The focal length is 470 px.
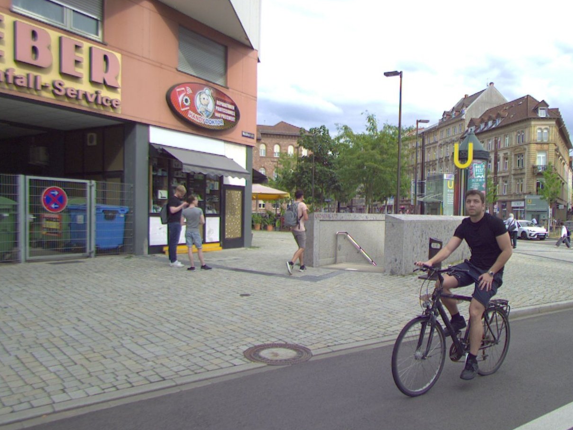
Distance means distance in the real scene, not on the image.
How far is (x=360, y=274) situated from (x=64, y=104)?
26.7ft

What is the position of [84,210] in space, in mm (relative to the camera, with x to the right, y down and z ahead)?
(-5100, -90, 12654)

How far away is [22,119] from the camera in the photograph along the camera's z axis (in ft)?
47.4

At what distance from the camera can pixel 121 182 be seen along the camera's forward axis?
44.7 ft

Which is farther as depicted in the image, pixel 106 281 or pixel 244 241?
pixel 244 241

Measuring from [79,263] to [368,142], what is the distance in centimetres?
2011

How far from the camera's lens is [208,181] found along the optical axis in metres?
15.7

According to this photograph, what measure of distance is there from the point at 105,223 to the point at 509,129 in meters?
69.3

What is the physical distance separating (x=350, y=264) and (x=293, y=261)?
1.81 meters

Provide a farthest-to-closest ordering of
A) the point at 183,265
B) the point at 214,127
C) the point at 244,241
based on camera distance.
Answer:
1. the point at 244,241
2. the point at 214,127
3. the point at 183,265

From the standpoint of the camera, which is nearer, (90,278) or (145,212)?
(90,278)

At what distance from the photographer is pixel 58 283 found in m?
8.69

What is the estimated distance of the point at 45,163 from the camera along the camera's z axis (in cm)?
1653

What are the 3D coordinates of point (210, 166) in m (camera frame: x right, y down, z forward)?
(-2.16, -1.33, 13.93)

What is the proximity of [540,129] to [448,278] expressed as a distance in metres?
69.2

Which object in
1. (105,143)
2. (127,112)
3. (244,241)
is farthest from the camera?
(244,241)

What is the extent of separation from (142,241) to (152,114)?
135 inches

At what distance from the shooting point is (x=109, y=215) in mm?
12799

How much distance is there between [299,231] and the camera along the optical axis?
434 inches

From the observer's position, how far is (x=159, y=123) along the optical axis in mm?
14016

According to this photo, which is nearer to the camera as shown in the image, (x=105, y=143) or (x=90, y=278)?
(x=90, y=278)

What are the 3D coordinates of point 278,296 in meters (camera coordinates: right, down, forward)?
(-0.11, 1.37, 8.20)

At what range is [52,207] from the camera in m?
11.7
